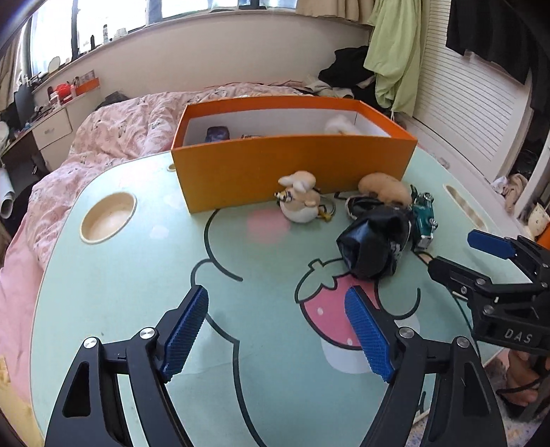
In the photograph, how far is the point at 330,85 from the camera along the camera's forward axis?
1.006m

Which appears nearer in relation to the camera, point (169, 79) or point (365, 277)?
point (365, 277)

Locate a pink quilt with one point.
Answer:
(128, 125)

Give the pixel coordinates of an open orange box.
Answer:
(294, 164)

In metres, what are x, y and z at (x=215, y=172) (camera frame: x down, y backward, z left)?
(-0.040, -0.165, 0.047)

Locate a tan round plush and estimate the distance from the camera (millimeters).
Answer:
(384,189), 180 millimeters

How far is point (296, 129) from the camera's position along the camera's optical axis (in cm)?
26.4

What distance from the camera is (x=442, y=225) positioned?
19.1 centimetres

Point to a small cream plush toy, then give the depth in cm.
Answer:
(301,201), 16.5 cm

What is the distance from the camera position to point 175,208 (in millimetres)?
194

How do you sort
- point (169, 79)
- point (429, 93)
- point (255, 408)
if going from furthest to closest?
point (169, 79) → point (429, 93) → point (255, 408)

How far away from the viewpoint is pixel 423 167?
0.904 feet

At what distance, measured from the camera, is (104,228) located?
17.8 cm

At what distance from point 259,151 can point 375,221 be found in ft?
0.317

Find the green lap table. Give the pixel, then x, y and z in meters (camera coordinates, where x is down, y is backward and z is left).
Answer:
(135, 277), at (0.042, -0.143, 0.110)

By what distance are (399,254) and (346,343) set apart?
0.076 metres

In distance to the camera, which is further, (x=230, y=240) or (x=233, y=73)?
(x=233, y=73)

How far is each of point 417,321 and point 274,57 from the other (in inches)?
53.01

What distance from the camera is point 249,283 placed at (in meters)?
0.146

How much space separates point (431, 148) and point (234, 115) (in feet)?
3.287

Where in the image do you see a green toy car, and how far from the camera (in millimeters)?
(425, 217), 167 millimeters

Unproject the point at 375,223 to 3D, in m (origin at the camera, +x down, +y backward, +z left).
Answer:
(-0.001, -0.136, -0.068)

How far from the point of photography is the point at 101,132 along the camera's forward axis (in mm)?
602
